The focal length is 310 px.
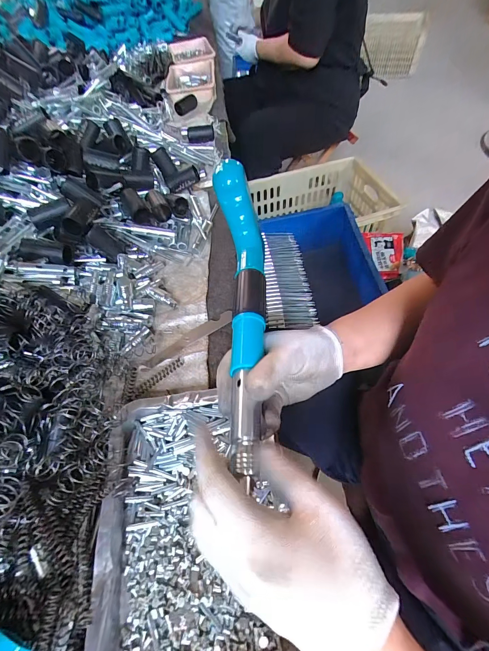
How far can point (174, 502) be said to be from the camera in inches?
12.81

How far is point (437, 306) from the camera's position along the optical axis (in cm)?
29.2

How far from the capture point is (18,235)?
494 mm

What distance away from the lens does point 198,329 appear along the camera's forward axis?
1.495ft

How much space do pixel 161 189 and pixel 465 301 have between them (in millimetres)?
554

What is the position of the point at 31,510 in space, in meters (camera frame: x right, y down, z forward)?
(-0.202, 0.176, 0.294)

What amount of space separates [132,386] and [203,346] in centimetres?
10.8

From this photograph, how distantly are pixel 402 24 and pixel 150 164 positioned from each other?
7.796ft

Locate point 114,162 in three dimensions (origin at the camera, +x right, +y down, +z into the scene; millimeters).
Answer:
(-247, -310, 587)

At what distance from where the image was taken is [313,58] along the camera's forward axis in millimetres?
936

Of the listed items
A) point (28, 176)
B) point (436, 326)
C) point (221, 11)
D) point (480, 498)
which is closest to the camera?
point (480, 498)

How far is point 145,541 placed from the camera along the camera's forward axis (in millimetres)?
307

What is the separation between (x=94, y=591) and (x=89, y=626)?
2.1 cm

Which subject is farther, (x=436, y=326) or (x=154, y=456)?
(x=154, y=456)

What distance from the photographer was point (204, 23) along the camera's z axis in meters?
1.40

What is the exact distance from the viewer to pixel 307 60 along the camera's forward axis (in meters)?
0.94

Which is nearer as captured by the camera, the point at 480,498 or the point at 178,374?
the point at 480,498

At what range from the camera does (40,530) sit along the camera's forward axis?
290mm

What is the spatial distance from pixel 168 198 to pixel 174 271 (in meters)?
0.15

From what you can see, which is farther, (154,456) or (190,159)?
(190,159)

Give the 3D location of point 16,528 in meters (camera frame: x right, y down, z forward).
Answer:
(-0.210, 0.188, 0.285)

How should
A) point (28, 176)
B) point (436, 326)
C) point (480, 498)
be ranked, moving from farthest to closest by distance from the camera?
point (28, 176) → point (436, 326) → point (480, 498)

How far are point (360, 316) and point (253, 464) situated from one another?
0.21 metres
